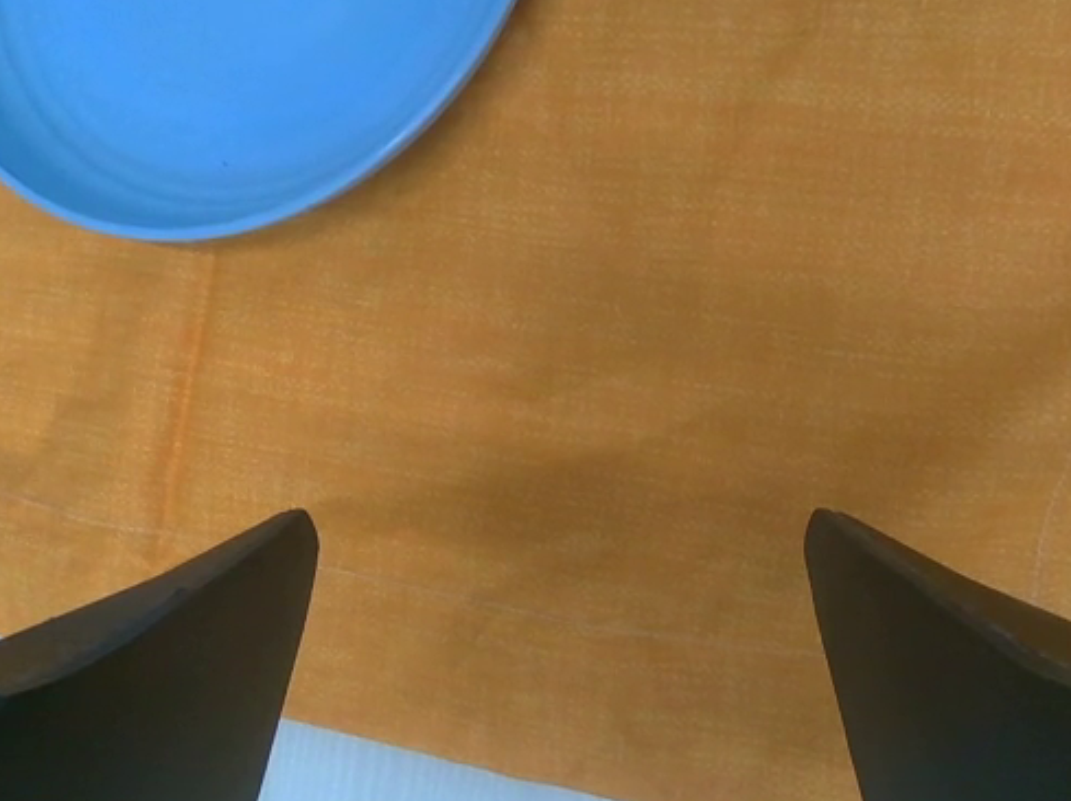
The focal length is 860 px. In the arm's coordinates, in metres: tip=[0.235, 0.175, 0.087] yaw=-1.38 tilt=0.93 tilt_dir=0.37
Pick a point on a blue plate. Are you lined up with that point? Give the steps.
Blue plate: at (176, 64)
Spot straight below the gripper: (622, 500)
Gap right in the image ≈ -0.131 m
Gap up in the image ≈ 0.126 m
Image right, in the arm's axes = (cos(yaw), sin(yaw)) = (cos(-1.38), sin(-1.38)) = (0.190, -0.982)
Image up, in the arm's axes = (-sin(yaw), cos(yaw)) = (0.982, 0.190)
Move = gap right × image right + gap up × image up = -0.131 × (0.190, -0.982) + 0.126 × (0.982, 0.190) = (0.099, 0.153) m
Target = tip + move = (0.235, 0.175) + (0.099, 0.153) = (0.334, 0.328) m
Distance to move = √(0.099² + 0.153²) = 0.182 m
Lined up (within 0.02 m)? 0.182 ≥ 0.02, so no
